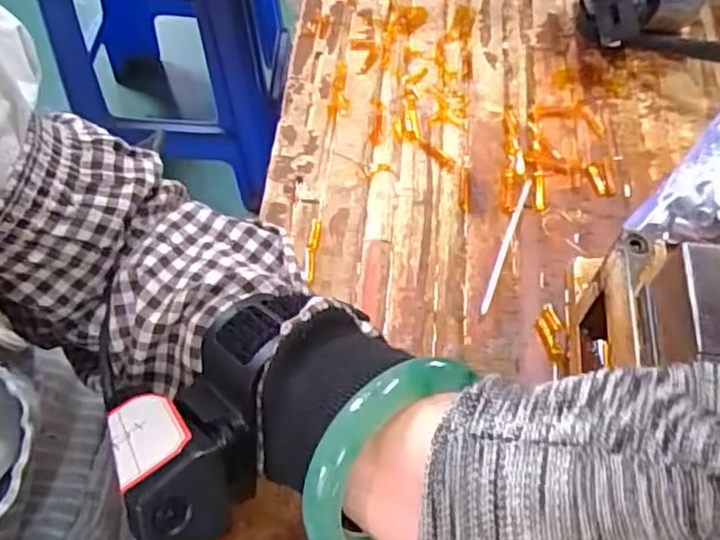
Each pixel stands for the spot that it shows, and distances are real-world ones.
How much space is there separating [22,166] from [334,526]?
0.570 feet

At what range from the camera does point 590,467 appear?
0.466 ft

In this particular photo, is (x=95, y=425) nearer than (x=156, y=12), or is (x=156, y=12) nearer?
(x=95, y=425)

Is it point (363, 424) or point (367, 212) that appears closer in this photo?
point (363, 424)

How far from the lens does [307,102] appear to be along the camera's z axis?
18.42 inches

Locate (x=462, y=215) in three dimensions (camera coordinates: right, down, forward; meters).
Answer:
(0.065, -0.035, 0.419)

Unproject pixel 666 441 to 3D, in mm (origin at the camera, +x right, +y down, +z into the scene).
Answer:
(64, 36, 137)

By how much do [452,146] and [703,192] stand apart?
0.16m

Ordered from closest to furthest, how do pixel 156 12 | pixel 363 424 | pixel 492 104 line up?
pixel 363 424, pixel 492 104, pixel 156 12

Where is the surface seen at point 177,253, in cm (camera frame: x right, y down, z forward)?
(-7.6, -0.7, 27.2)

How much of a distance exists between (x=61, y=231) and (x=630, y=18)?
39.5cm

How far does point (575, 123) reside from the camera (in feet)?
1.52

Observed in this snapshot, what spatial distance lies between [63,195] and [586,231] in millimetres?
302

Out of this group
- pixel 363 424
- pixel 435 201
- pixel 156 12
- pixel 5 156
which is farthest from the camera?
pixel 156 12

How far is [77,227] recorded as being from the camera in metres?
0.26

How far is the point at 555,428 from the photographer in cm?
15.1

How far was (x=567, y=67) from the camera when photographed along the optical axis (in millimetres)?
496

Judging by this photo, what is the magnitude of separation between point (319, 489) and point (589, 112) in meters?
0.38

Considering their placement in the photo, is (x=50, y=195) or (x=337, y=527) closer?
(x=337, y=527)

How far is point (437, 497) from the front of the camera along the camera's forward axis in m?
0.16

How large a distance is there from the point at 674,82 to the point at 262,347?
0.41m

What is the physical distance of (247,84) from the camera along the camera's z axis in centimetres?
117.4

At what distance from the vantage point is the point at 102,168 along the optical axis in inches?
10.78
